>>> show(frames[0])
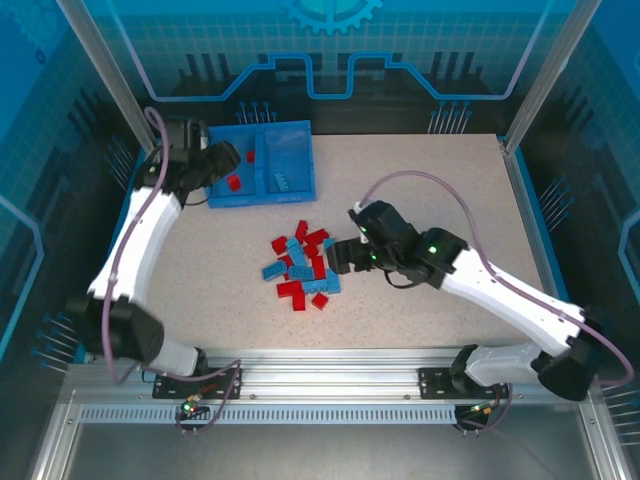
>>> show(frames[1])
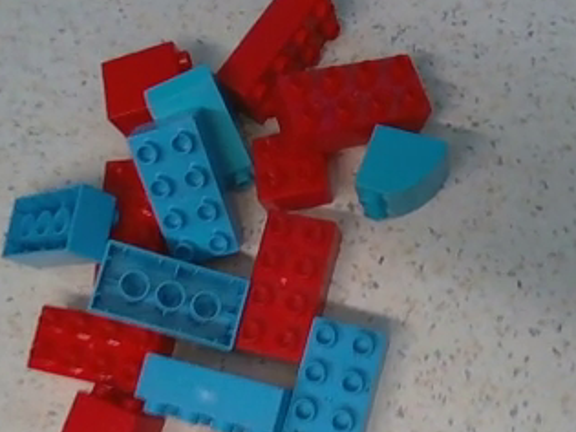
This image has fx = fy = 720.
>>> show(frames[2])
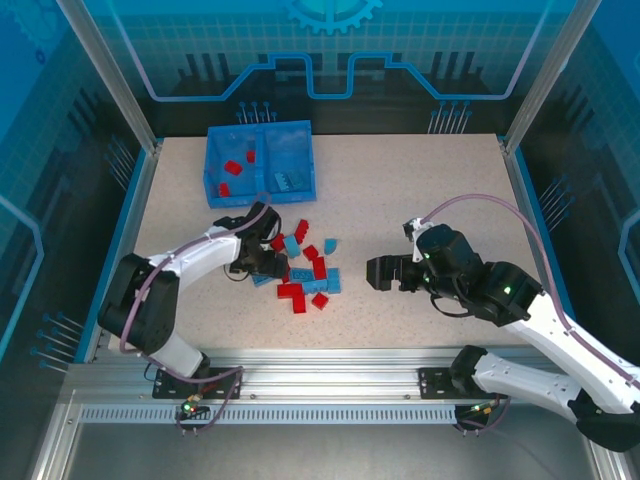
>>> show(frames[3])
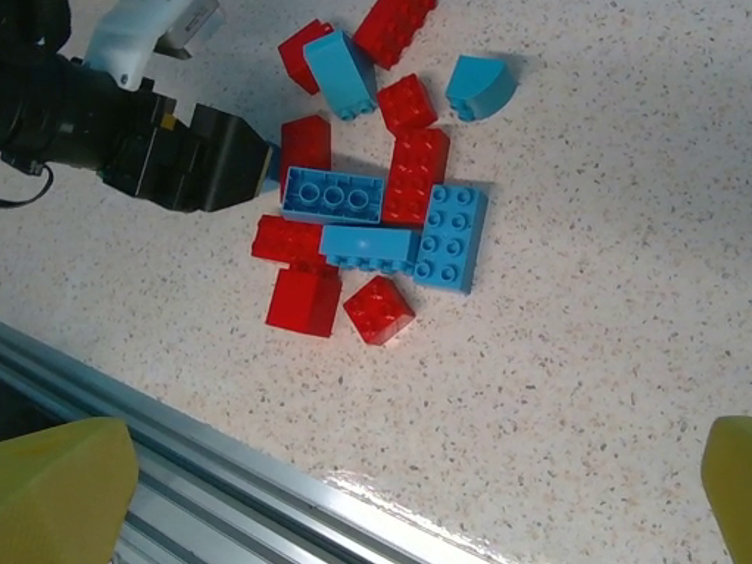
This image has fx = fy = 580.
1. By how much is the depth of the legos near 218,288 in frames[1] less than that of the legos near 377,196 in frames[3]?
5.5 centimeters
